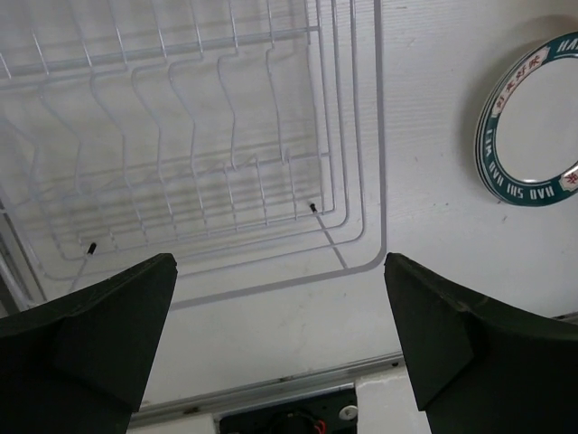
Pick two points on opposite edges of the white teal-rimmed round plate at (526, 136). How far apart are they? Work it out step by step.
True size: about 16.3 cm
Edges: (526, 56), (526, 205)
Apparent size = 205 - 56 = 149 px
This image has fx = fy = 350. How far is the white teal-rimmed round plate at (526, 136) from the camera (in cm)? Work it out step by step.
Distance = focal length * true size / apparent size = 350 * 16.3 / 149 = 38.3 cm
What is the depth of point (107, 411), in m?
0.098
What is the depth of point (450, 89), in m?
0.362
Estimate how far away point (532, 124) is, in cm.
37.7
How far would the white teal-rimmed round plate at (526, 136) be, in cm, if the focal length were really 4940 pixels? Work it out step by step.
Distance = focal length * true size / apparent size = 4940 * 16.3 / 149 = 540.4 cm
